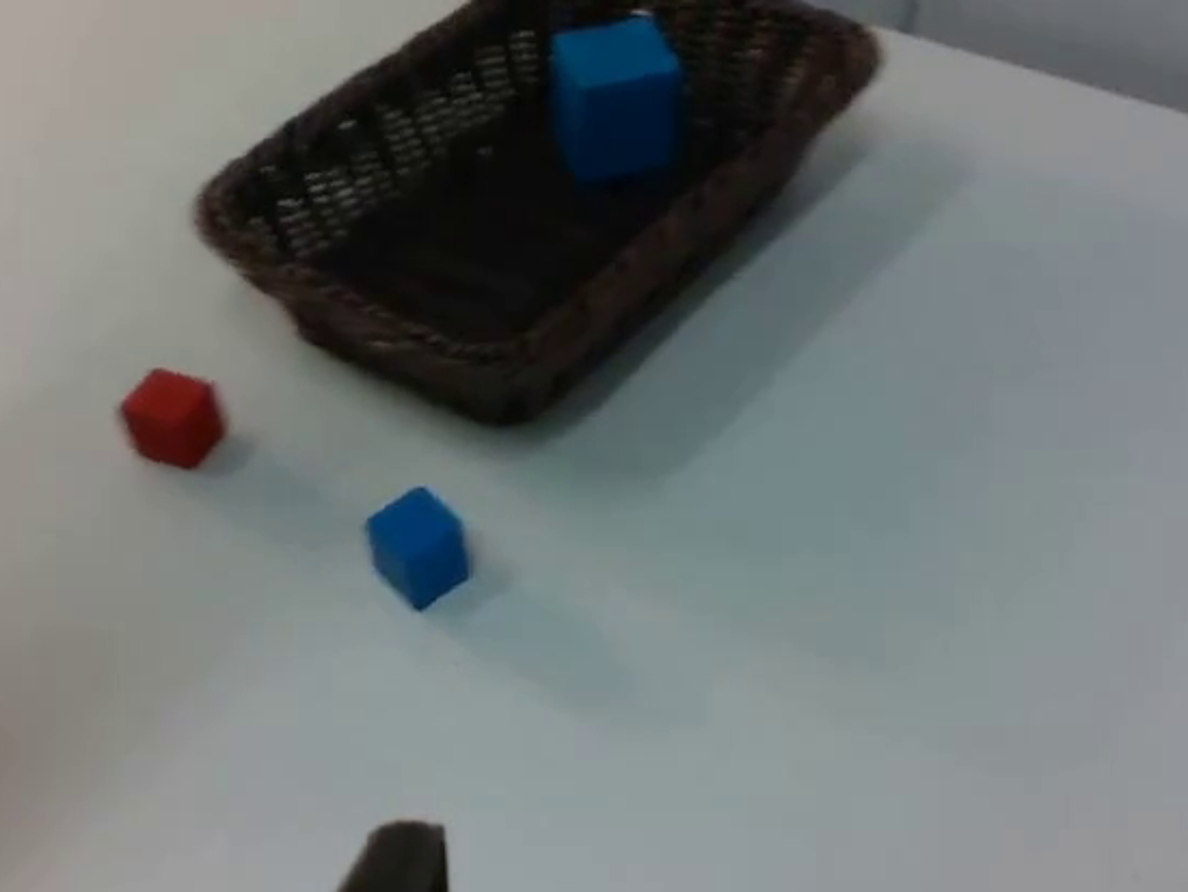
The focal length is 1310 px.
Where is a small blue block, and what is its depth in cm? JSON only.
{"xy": [420, 543], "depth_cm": 48.1}
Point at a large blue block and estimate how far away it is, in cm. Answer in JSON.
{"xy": [618, 96], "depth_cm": 60.9}
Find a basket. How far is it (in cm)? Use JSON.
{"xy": [465, 368], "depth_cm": 50.0}
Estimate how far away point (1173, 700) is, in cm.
45.2
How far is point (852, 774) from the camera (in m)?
0.441
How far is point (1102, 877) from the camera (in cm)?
41.2
